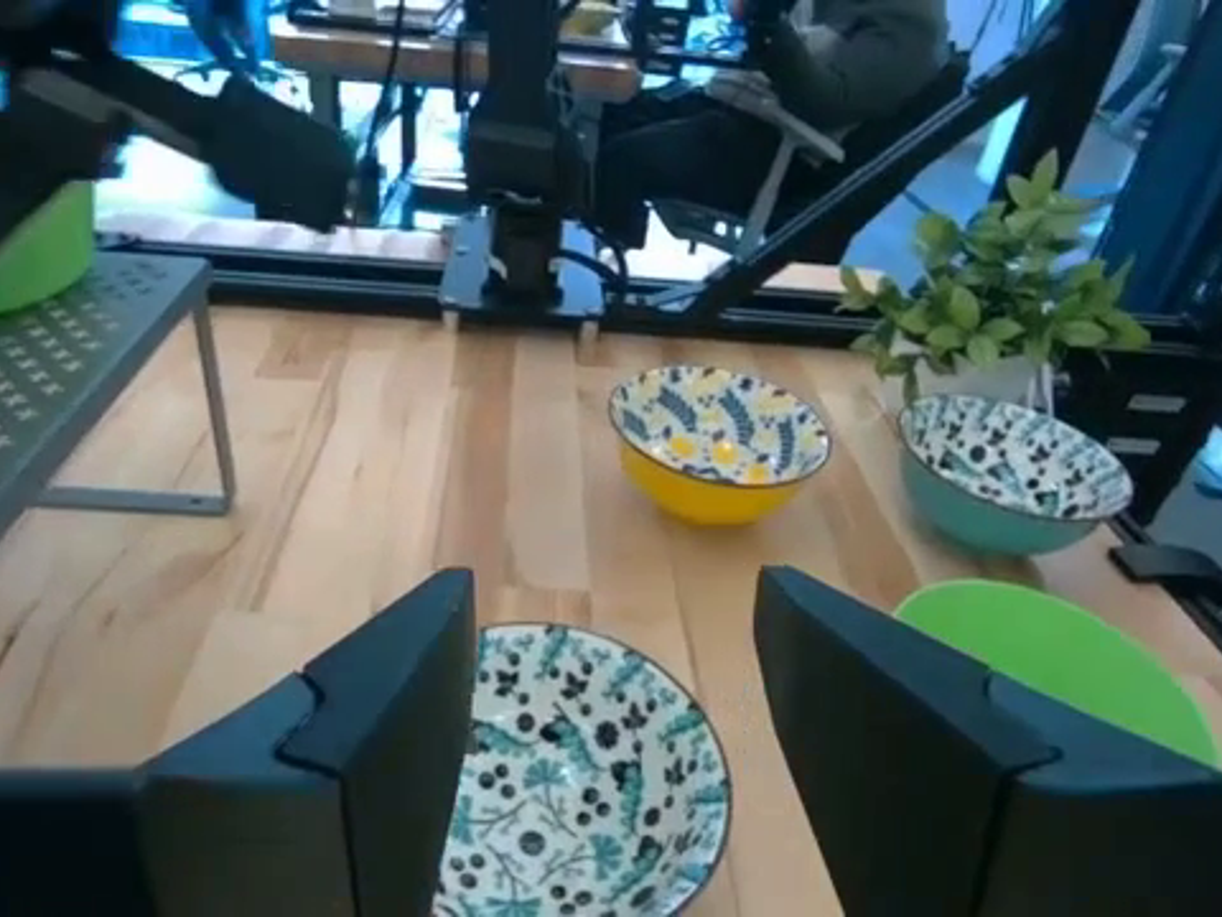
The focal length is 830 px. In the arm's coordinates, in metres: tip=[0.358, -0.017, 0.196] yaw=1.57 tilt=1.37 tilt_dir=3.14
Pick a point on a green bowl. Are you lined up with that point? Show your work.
Green bowl: pixel (1034, 638)
Where the gripper would land if it went straight down: below the picture
Error right in the picture ≈ 0.213 m
Error up in the picture ≈ 0.190 m
Picture right, in the arm's axes = (cos(yaw), sin(yaw)) = (cos(1.57), sin(1.57)) = (0.001, 1.000)
Picture up, in the arm's axes = (-sin(yaw), cos(yaw)) = (-1.000, 0.001)
Move = error right * picture right + error up * picture up = 0.213 * (0.001, 1.000) + 0.190 * (-1.000, 0.001) = (-0.190, 0.213) m
Goal = tip + move = (0.358, -0.017) + (-0.190, 0.213) = (0.168, 0.196) m
Distance to move = sqrt((-0.190)^2 + 0.213^2) = 0.285 m
Lined up (within 0.02 m)? 0.285 >= 0.02, so no
